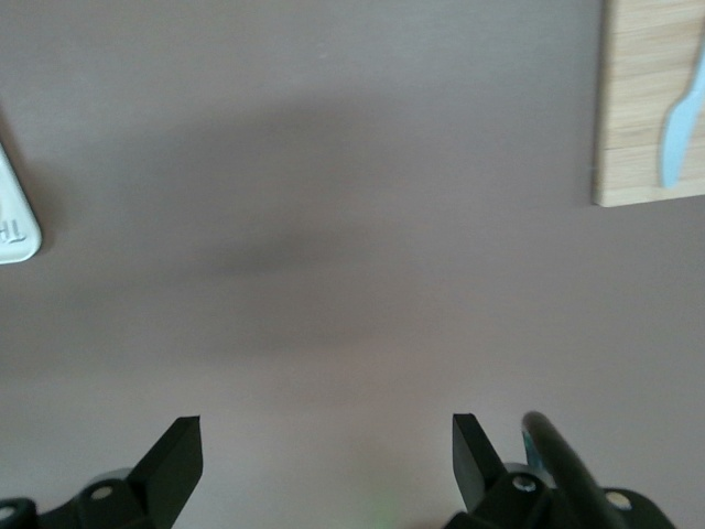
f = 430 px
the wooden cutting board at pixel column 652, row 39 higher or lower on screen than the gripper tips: Higher.
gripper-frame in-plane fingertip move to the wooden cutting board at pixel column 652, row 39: Right: 26 cm; up: 22 cm.
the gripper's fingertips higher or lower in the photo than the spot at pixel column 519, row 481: Higher.
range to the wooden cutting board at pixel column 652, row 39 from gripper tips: 40 cm.
